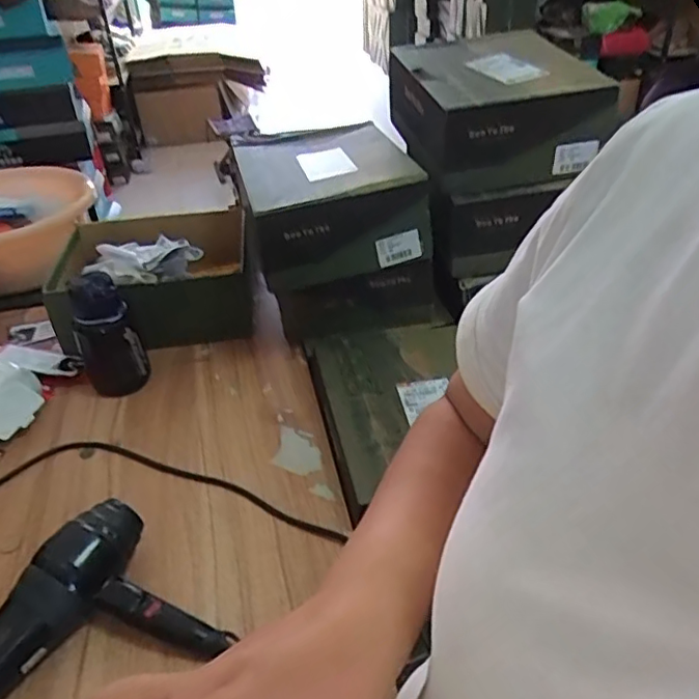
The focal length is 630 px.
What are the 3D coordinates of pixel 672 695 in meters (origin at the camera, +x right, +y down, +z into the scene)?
(0.084, 0.089, 0.162)

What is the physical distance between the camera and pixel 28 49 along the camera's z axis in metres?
1.886

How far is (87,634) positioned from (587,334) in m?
0.643

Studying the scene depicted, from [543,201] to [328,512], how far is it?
1.806 ft

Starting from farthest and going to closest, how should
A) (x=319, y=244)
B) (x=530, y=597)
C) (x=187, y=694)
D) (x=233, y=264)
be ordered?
(x=233, y=264)
(x=319, y=244)
(x=187, y=694)
(x=530, y=597)

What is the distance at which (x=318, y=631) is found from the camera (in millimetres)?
261

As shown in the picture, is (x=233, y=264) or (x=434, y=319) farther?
(x=233, y=264)

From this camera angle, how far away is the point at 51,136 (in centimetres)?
207.7

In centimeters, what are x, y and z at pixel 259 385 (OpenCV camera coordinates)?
(-14.1, 5.6, 98.5)

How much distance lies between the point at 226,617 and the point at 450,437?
0.424m

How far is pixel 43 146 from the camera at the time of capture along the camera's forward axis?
208.1 centimetres

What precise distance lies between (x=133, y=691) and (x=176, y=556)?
0.520 metres

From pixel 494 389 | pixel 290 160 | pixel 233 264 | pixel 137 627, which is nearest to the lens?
pixel 494 389

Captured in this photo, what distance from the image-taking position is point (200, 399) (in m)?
0.959

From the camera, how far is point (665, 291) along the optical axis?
0.706ft

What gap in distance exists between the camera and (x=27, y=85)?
2141 mm

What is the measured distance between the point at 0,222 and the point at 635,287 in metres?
1.472

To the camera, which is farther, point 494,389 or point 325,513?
point 325,513

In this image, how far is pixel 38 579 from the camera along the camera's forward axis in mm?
648

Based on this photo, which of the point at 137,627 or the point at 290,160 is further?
the point at 290,160

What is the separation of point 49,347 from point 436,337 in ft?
2.177

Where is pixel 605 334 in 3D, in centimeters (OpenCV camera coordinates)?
(9.3, -0.5, 22.9)

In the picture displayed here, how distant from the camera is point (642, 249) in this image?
23.4 centimetres
